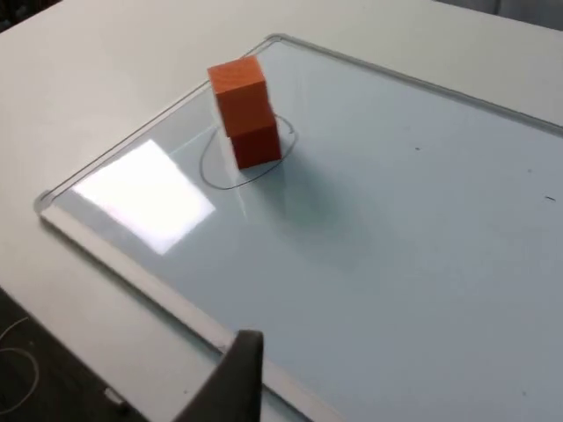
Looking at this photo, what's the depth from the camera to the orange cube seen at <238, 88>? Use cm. Somewhere near 49.5 centimetres.
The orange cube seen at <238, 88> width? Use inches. That'd be about 1.9 inches.
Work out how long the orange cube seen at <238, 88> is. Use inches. 4.3 inches.
